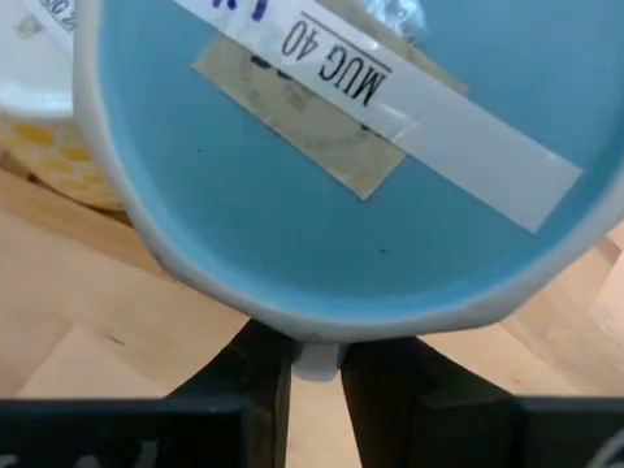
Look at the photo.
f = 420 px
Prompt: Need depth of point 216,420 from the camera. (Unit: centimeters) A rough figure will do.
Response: Looks like 4cm.

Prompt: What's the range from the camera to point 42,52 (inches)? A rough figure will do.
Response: Depth: 4in.

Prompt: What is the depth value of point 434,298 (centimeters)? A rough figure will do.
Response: Maybe 6cm.

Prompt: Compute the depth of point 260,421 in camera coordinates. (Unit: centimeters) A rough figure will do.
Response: Looks like 5cm.

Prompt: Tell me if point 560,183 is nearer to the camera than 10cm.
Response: Yes.

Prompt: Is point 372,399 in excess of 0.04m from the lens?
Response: Yes.

